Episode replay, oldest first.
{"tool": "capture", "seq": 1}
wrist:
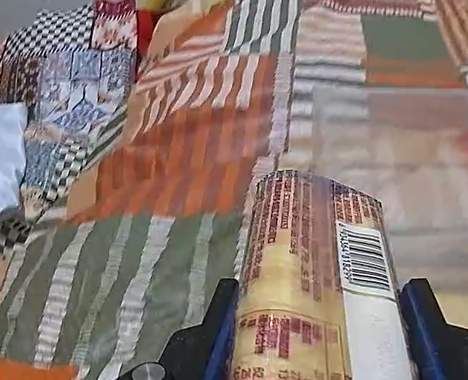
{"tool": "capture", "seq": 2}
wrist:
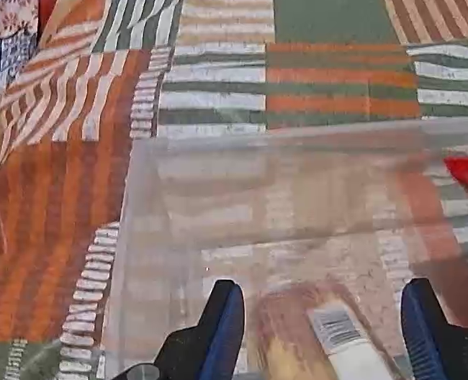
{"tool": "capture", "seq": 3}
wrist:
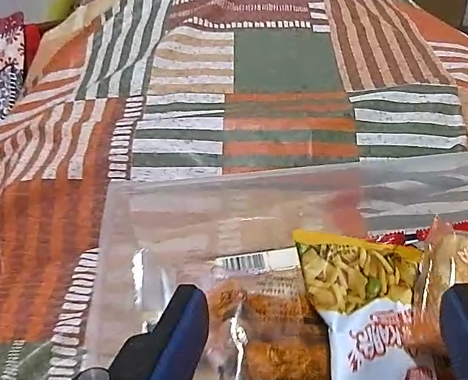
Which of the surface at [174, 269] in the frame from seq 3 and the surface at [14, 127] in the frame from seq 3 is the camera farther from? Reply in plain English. Of the pair the surface at [174, 269] in the frame from seq 3 and the surface at [14, 127] in the frame from seq 3, the one farther out is the surface at [14, 127] in the frame from seq 3.
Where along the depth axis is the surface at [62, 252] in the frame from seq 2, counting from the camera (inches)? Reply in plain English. The surface at [62, 252] in the frame from seq 2 has a depth from the camera of 9.8 inches.
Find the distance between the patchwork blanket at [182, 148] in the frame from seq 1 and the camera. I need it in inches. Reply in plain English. Along the camera's viewing axis, the patchwork blanket at [182, 148] in the frame from seq 1 is 16.6 inches out.
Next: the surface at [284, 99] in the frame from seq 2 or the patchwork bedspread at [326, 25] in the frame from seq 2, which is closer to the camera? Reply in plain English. From the camera's viewpoint, the closer of the surface at [284, 99] in the frame from seq 2 and the patchwork bedspread at [326, 25] in the frame from seq 2 is the surface at [284, 99] in the frame from seq 2.
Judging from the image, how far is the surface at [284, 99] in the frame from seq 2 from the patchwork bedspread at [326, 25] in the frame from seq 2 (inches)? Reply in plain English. The estimated distance from the patchwork bedspread at [326, 25] in the frame from seq 2 to the surface at [284, 99] in the frame from seq 2 is 4.3 inches.
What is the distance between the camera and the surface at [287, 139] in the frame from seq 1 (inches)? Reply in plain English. Looking through the camera, the surface at [287, 139] in the frame from seq 1 is about 15.8 inches away.
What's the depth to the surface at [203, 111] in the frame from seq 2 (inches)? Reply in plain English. The range from the camera to the surface at [203, 111] in the frame from seq 2 is 12.1 inches.
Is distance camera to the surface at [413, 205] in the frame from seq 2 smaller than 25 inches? yes
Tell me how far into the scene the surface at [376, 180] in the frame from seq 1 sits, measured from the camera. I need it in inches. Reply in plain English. The surface at [376, 180] in the frame from seq 1 sits 13.5 inches from the camera.
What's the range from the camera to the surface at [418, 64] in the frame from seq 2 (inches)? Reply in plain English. From the lens, the surface at [418, 64] in the frame from seq 2 is about 12.8 inches away.
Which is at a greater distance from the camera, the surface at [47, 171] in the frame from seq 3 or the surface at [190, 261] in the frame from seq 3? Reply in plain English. Of the surface at [47, 171] in the frame from seq 3 and the surface at [190, 261] in the frame from seq 3, the camera is farther from the surface at [47, 171] in the frame from seq 3.
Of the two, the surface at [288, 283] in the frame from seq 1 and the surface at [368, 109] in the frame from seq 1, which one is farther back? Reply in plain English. Comparing the surface at [288, 283] in the frame from seq 1 with the surface at [368, 109] in the frame from seq 1, the object at greater depth is the surface at [368, 109] in the frame from seq 1.
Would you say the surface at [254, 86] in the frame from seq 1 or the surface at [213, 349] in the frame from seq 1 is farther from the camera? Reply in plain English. Given the surface at [254, 86] in the frame from seq 1 and the surface at [213, 349] in the frame from seq 1, the farther one from the lens is the surface at [254, 86] in the frame from seq 1.
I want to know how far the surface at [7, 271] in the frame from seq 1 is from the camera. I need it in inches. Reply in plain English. Along the camera's viewing axis, the surface at [7, 271] in the frame from seq 1 is 13.1 inches out.
